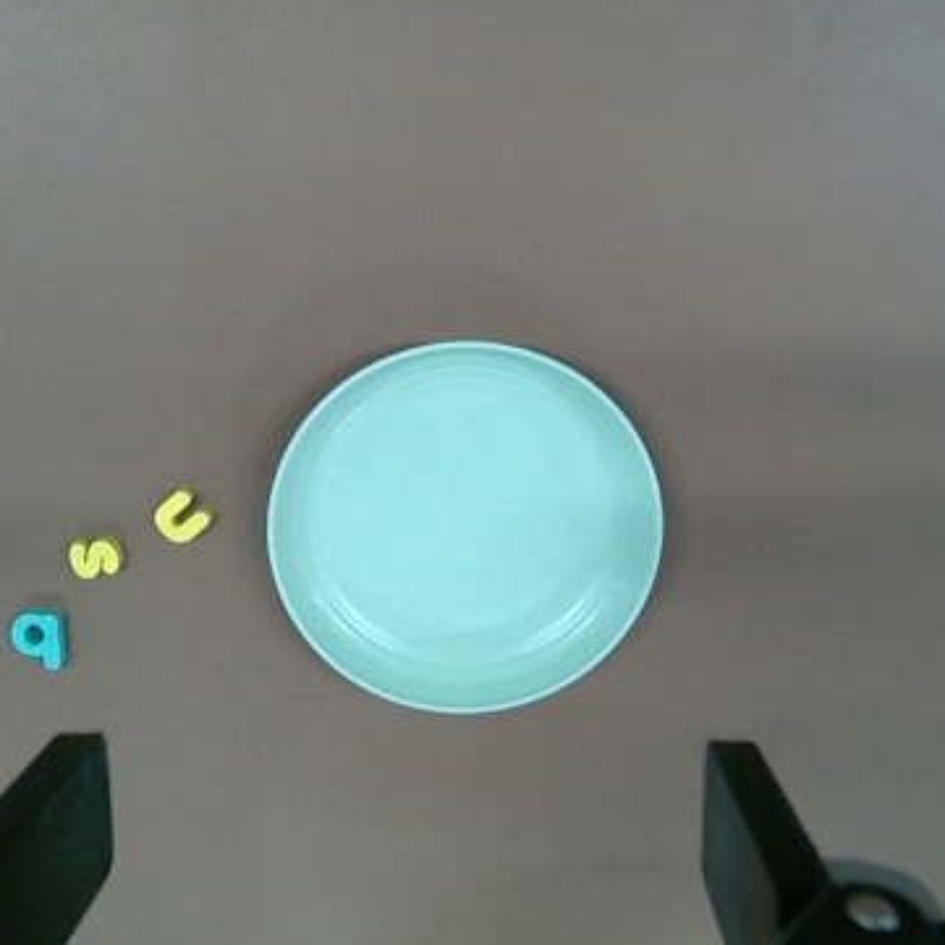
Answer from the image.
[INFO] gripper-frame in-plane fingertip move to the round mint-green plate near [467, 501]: right: 1 centimetre, then down: 4 centimetres
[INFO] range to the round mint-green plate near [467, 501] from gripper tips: 36 centimetres
